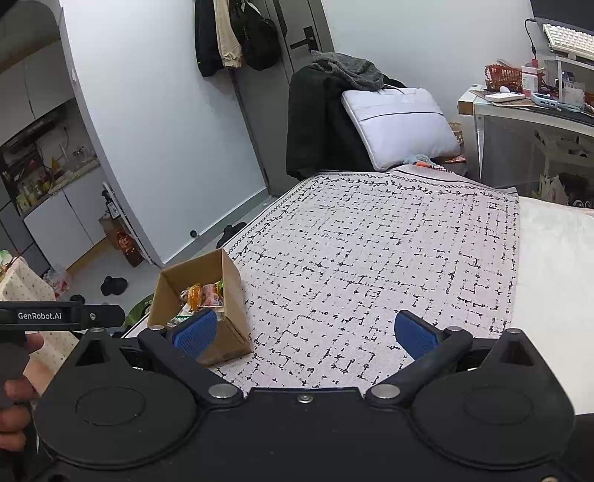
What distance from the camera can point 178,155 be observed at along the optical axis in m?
1.407

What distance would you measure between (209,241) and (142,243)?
449 mm

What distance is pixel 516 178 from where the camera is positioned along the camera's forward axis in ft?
2.799

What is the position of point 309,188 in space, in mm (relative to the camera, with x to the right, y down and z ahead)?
(14, -171, 830)

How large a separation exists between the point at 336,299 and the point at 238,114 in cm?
158.1

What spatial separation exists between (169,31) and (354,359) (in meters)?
1.794

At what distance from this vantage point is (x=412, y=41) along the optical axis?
0.810 metres

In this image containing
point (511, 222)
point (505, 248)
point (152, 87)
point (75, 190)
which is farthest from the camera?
point (75, 190)

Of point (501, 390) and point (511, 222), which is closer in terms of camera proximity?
point (501, 390)

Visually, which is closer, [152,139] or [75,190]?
[152,139]

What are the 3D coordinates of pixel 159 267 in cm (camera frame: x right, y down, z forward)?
(-92.0, 14.2, 158.1)

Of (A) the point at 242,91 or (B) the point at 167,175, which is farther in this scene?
(A) the point at 242,91

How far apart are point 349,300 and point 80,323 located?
391mm

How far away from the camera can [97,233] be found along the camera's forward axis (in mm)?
2039

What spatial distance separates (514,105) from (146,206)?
1625 millimetres

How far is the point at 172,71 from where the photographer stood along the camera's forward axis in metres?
1.220

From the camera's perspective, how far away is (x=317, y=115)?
2.550ft

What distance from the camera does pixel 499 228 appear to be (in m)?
0.469

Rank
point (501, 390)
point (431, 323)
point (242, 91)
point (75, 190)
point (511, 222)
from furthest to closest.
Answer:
point (75, 190) → point (242, 91) → point (511, 222) → point (431, 323) → point (501, 390)

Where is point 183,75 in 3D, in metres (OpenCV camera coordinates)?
(-0.701, -0.982, 1.282)

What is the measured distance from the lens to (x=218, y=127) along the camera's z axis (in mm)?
1553

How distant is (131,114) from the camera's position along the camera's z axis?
1133 millimetres

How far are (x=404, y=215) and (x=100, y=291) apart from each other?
6.313 ft
